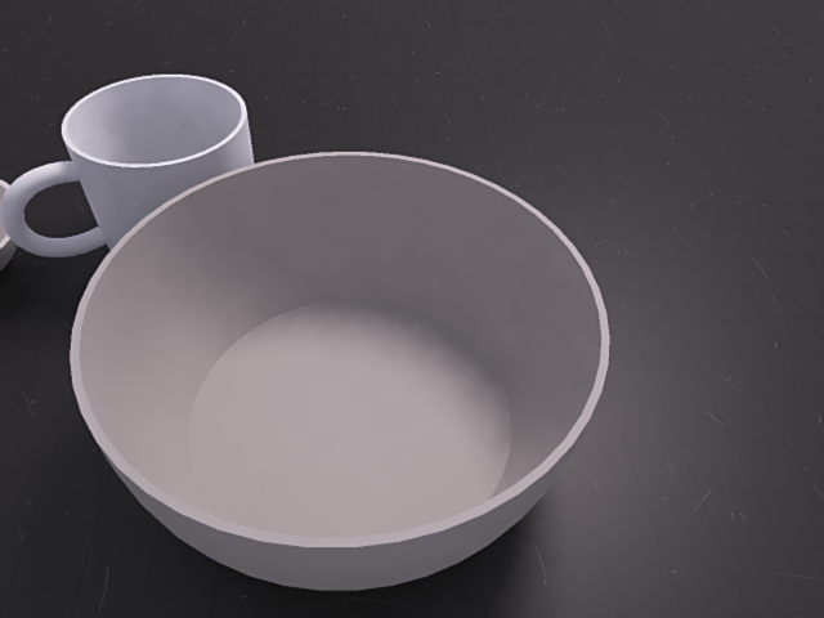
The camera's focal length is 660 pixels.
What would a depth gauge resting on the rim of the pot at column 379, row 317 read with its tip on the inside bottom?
0.075 m
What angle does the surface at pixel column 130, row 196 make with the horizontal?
90°
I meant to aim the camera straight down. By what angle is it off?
44°
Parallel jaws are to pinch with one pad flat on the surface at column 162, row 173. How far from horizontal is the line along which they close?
0°
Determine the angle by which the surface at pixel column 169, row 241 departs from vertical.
3°
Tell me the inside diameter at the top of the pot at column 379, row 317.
0.188 m
